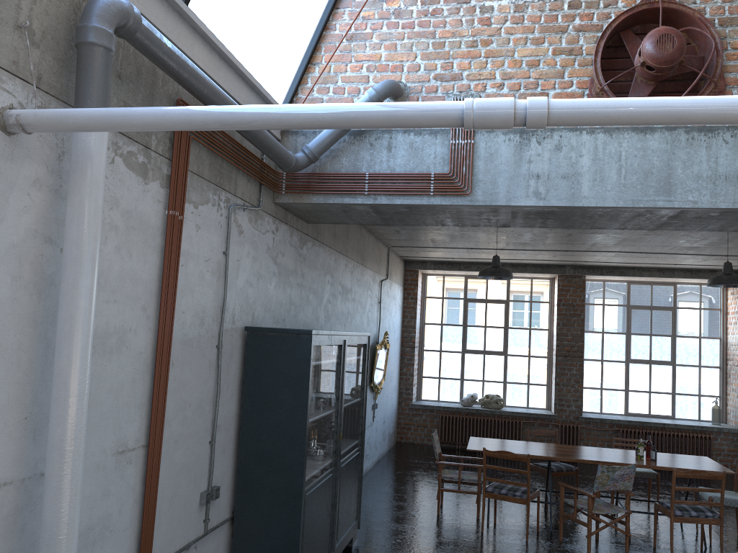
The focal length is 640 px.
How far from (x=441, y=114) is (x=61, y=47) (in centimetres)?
189

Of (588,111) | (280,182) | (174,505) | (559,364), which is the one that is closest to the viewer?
(588,111)

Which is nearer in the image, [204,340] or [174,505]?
[174,505]

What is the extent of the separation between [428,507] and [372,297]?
3452mm

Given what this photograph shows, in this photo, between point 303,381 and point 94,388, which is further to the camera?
point 303,381

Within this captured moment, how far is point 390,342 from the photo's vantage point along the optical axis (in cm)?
1238

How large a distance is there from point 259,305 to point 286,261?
78 cm

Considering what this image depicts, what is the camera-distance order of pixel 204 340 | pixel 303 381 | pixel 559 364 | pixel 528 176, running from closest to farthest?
pixel 204 340, pixel 303 381, pixel 528 176, pixel 559 364

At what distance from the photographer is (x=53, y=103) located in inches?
116

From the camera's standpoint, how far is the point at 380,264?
11113 mm

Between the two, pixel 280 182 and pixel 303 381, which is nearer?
pixel 303 381

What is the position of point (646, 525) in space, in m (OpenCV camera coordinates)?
(3.60, 3.23, 8.29)

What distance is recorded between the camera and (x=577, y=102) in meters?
2.18

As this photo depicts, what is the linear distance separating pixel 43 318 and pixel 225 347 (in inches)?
79.9

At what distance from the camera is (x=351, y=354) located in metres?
6.58

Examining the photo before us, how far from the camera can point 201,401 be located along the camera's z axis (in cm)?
451

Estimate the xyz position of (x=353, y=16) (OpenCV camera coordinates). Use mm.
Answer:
(-143, -2403, 5912)

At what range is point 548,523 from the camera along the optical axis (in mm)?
8105

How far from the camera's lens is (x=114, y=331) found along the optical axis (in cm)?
346

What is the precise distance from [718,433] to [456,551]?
8079 mm

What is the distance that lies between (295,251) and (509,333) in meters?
8.73

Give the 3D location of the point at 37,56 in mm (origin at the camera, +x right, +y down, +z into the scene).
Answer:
(-1464, -971, 2819)

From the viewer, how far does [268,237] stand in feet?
18.7
